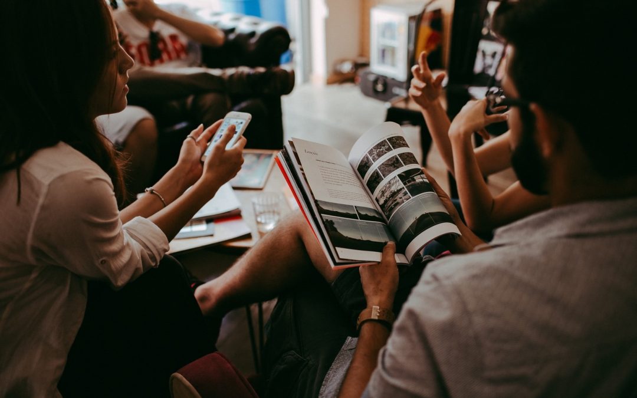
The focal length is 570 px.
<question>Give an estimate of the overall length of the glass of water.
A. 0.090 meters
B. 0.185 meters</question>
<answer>A. 0.090 meters</answer>
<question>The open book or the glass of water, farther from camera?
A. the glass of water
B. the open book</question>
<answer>A. the glass of water</answer>
